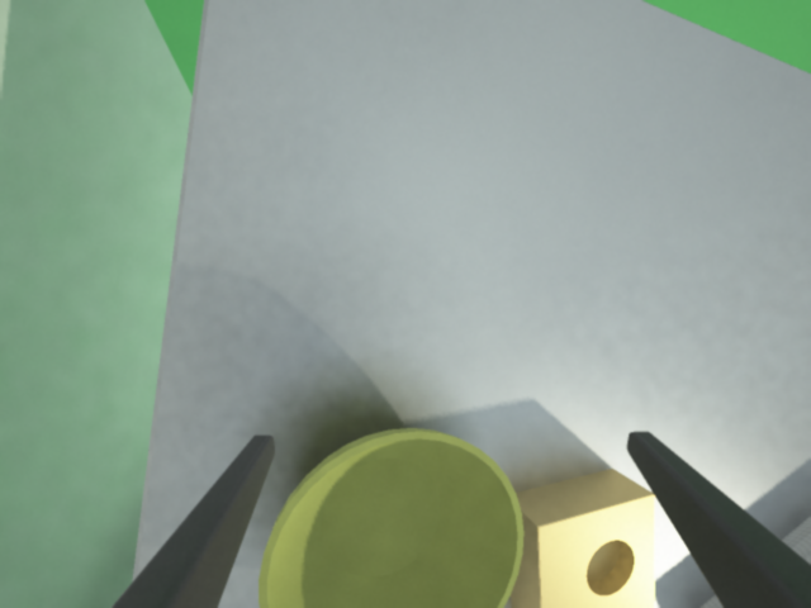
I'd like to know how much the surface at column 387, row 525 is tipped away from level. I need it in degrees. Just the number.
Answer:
0
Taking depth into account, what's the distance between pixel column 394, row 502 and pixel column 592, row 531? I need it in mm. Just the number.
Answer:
96
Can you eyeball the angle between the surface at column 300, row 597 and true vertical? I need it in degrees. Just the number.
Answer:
35
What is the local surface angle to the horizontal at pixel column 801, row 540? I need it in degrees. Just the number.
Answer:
90
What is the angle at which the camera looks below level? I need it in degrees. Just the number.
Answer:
72
